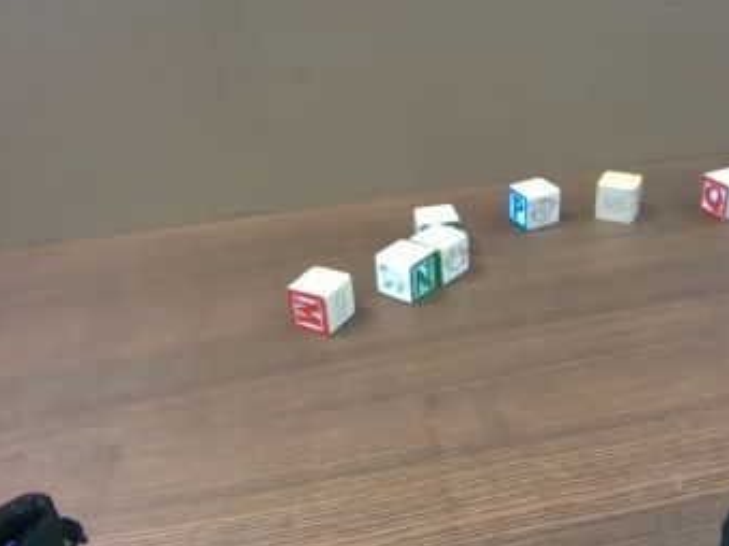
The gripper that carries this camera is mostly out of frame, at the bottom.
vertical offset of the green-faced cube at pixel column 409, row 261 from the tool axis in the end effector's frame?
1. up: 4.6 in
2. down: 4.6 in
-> 2.
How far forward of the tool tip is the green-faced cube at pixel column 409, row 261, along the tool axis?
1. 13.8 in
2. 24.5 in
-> 1.
